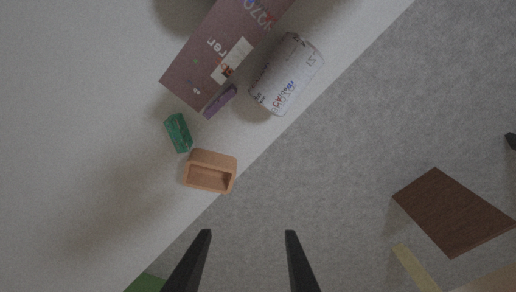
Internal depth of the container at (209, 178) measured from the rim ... 41 mm
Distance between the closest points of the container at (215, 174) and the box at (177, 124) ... 14 mm
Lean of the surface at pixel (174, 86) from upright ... 90 degrees
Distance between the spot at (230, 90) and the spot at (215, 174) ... 198 mm
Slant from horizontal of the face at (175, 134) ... 0 degrees
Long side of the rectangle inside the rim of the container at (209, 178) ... 82 mm
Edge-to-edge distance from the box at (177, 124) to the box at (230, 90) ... 47 mm
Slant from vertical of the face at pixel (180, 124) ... 1 degree
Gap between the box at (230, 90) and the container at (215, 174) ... 83 mm
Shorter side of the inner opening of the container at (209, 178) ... 48 mm
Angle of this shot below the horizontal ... 61 degrees
